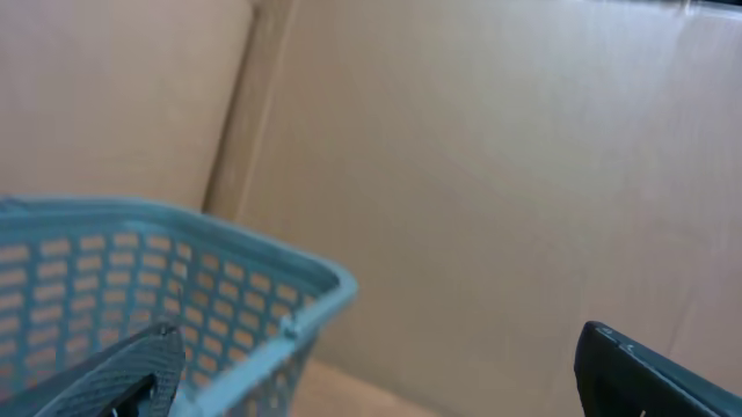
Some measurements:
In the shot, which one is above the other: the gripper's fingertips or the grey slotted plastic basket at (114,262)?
the grey slotted plastic basket at (114,262)
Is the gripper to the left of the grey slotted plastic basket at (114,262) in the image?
no
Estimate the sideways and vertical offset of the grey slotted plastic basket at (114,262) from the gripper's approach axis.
287mm to the left; 163mm down
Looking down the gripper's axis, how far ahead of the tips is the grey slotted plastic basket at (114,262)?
275mm
